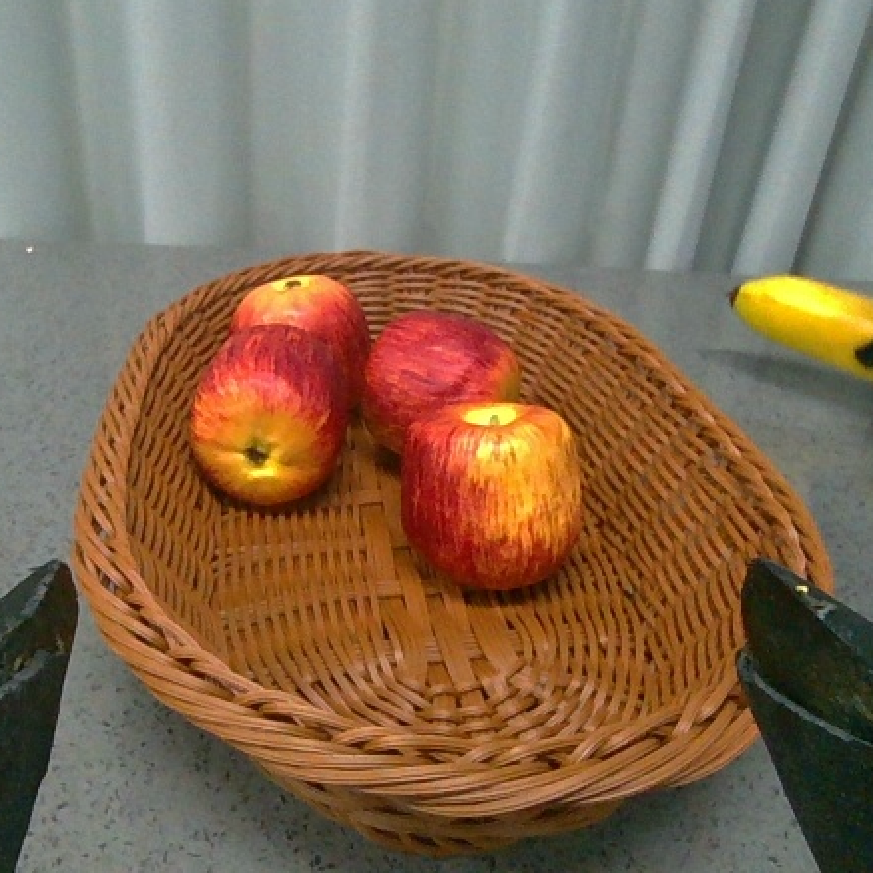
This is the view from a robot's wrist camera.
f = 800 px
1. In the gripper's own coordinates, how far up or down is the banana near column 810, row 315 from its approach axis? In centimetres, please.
9.8 down
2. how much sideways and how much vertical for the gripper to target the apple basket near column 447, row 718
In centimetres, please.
3.0 to the right and 13.9 down
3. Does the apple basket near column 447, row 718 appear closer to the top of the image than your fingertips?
no
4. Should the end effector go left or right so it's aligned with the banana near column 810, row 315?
right
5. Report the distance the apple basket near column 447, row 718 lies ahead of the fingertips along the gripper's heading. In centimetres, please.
8.9
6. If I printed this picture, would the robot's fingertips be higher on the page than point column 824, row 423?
no
